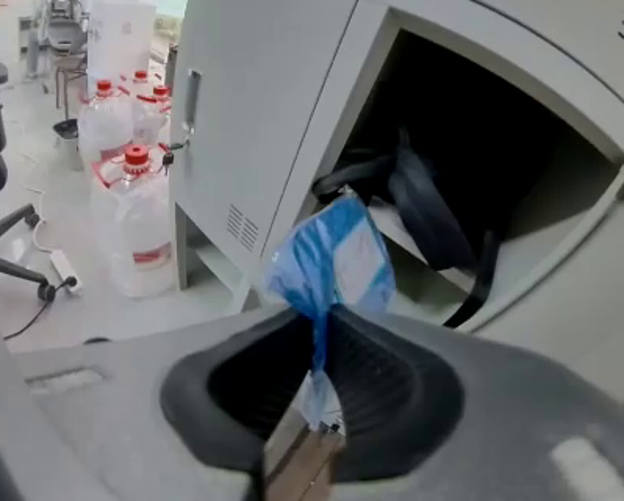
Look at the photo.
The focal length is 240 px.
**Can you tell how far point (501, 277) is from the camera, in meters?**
0.267

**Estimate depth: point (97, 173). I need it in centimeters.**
46.1

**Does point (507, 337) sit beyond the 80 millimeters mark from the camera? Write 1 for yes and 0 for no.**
1

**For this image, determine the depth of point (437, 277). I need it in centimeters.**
50.6

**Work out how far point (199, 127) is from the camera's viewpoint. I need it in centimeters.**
32.5

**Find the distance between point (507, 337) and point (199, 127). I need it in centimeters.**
49.2

